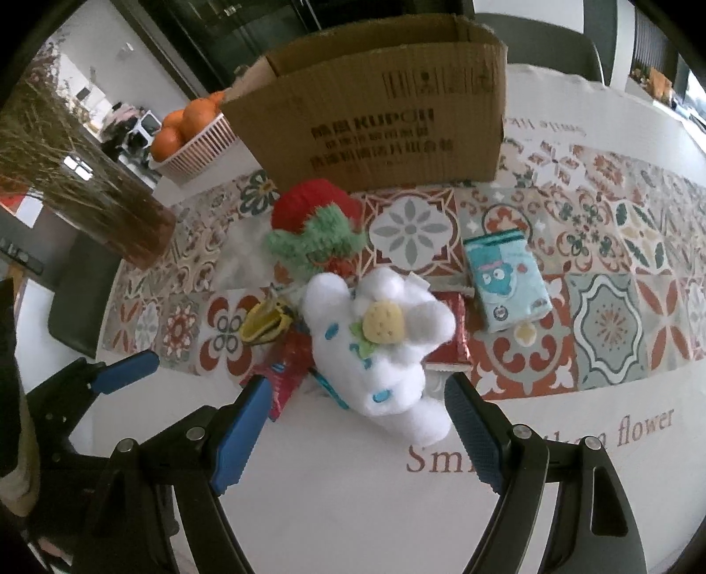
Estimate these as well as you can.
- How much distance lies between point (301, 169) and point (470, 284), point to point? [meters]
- 0.191 meters.
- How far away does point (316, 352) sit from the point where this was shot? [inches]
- 6.8 inches.
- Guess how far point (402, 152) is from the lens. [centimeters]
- 21.5 centimeters.
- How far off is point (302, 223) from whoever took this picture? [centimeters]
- 19.9 centimeters.
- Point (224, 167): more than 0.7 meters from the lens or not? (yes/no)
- No.
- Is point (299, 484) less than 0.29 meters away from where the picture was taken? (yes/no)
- Yes.
